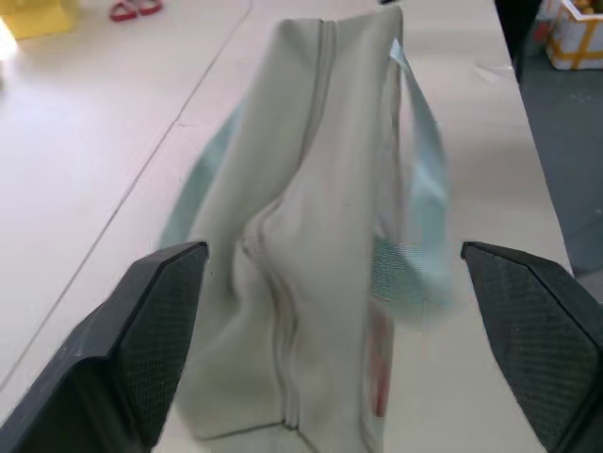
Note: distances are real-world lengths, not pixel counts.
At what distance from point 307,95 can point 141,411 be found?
16.5 cm

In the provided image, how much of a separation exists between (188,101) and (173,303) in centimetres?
41.4

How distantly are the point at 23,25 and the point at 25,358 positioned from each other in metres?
0.582

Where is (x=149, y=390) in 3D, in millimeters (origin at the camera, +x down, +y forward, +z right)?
(29, 66, -28)

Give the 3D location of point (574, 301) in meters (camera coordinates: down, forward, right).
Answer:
(0.013, 0.066, 0.048)

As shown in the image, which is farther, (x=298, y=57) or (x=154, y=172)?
(x=154, y=172)

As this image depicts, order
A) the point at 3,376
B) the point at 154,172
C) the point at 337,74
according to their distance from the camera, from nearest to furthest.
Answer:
the point at 337,74
the point at 3,376
the point at 154,172

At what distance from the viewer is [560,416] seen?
0.215 ft

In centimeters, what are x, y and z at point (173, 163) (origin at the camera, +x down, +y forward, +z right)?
(-6.5, 36.8, -12.9)

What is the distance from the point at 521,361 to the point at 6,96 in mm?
639

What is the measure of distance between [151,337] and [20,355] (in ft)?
0.865

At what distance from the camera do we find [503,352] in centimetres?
8.3

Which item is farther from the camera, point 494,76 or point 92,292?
point 494,76

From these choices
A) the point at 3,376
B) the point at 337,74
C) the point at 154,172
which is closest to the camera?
the point at 337,74

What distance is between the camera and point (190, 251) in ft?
0.297

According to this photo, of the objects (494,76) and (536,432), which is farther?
(494,76)

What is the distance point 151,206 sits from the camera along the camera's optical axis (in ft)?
1.093

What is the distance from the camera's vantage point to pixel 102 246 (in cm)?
30.9

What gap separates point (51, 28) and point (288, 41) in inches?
23.94

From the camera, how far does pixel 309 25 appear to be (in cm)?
20.9

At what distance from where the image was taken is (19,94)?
1.605ft

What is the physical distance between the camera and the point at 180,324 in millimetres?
80

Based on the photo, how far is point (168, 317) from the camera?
0.242 ft
